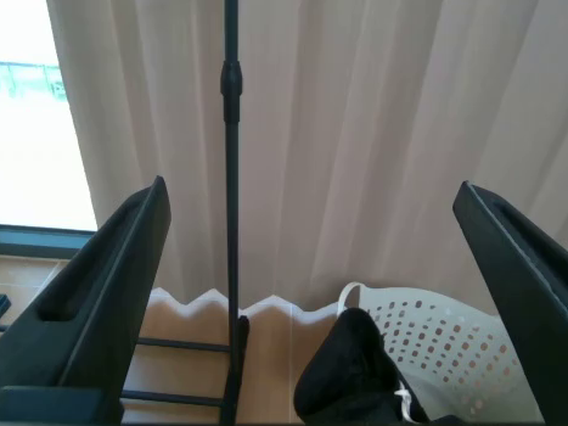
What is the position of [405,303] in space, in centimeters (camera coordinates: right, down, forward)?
(30.6, 22.7, 99.0)

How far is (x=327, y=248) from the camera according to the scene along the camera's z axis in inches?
44.93

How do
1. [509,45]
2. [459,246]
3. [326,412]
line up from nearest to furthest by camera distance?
[326,412] → [509,45] → [459,246]

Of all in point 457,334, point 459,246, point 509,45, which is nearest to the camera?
point 509,45

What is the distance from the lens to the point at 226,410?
1.004 meters

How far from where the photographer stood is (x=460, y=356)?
39.27 inches

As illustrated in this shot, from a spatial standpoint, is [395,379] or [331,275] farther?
[331,275]

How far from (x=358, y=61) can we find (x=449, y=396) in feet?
2.894

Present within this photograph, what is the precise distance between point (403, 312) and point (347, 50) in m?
0.640

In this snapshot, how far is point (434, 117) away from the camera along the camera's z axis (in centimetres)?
90.0

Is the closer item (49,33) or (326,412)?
(326,412)

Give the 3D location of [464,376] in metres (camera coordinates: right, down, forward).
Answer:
(0.462, 0.419, 1.006)

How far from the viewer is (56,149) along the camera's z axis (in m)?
1.282

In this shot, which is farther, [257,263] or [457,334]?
[257,263]

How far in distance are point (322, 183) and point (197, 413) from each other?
0.677m

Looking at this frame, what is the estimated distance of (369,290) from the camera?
0.913 meters

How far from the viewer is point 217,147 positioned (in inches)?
39.98

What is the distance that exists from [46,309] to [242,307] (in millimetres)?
1196

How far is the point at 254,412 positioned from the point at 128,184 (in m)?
0.691

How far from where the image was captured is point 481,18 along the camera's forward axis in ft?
2.574

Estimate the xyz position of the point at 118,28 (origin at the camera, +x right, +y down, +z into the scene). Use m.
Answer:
(-0.360, -0.403, 0.863)

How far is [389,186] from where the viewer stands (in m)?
1.017

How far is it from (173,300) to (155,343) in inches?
7.24
